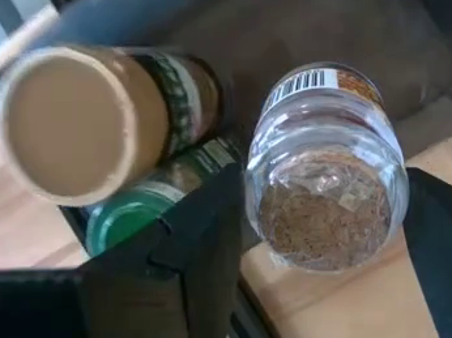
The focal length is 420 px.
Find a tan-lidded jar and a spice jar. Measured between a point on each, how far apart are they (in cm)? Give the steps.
Tan-lidded jar: pixel (93, 125), depth: about 15.5 cm
Spice jar: pixel (329, 178), depth: about 8.9 cm
Gap across the image: about 8.0 cm
Depth gap = 15.5 - 8.9 = 6.6 cm
Straight-line distance = sqrt(gap across the image^2 + depth gap^2) = sqrt(8.0^2 + 6.6^2) = 10.4 cm
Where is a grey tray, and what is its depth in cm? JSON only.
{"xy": [346, 15], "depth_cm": 24.0}
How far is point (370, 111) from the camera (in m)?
0.105
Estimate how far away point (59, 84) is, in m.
0.156
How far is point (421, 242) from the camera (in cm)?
9.1
